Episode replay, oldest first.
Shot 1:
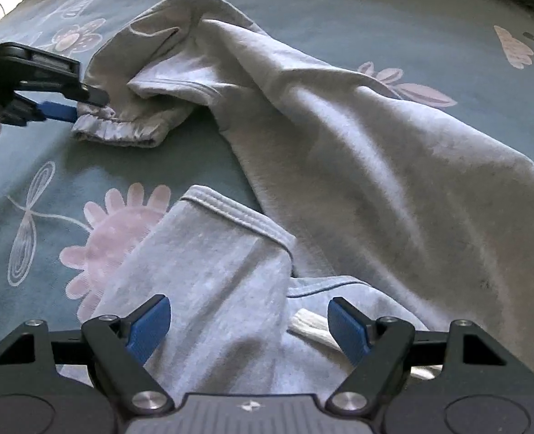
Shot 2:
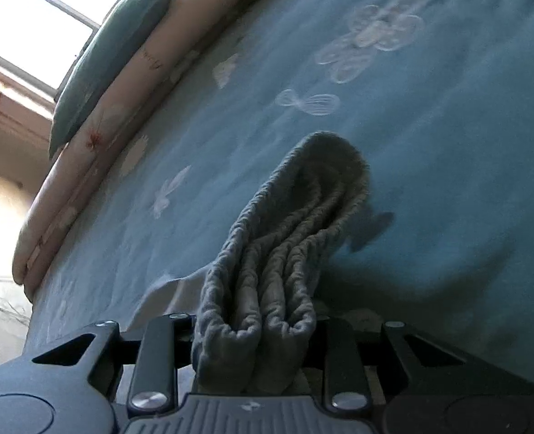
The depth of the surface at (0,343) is 143.8 cm.
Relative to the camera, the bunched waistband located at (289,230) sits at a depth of 12.2 cm.
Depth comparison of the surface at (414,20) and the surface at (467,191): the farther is the surface at (414,20).
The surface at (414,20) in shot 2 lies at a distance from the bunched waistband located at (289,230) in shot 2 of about 29.2 cm.
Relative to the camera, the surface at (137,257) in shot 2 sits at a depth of 50.6 cm.
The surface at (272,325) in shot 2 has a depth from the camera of 8.2 cm.
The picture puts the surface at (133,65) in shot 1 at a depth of 31.1 cm.
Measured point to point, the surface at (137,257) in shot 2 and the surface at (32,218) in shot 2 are 96.1 cm apart.
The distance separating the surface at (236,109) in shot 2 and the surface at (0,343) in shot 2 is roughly 201.9 cm.
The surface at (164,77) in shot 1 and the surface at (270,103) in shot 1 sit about 10.9 cm from each other.
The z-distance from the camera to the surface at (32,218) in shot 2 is 112.5 cm.
